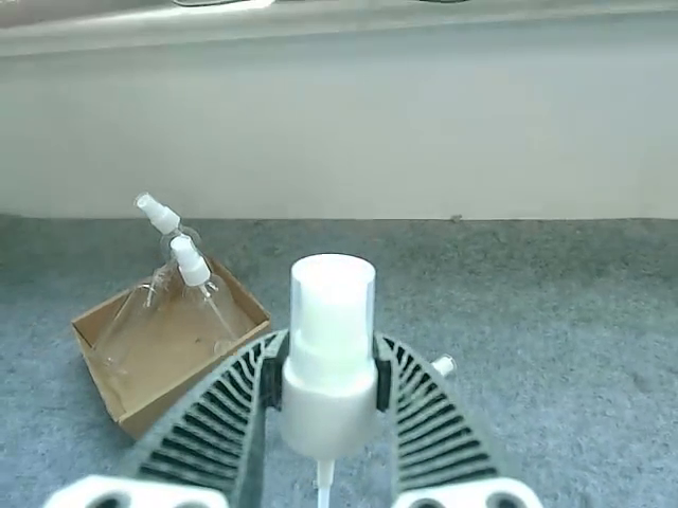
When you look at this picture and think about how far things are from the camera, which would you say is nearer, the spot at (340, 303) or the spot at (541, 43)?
The spot at (340, 303).
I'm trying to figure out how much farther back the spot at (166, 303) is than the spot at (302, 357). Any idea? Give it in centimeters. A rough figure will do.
41 centimetres.
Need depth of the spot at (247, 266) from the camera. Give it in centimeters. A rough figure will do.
57 centimetres.
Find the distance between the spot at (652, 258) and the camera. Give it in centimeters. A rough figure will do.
50 centimetres.
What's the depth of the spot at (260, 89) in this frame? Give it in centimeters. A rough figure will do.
51 centimetres.
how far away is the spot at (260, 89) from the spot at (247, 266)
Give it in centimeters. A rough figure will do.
20 centimetres.
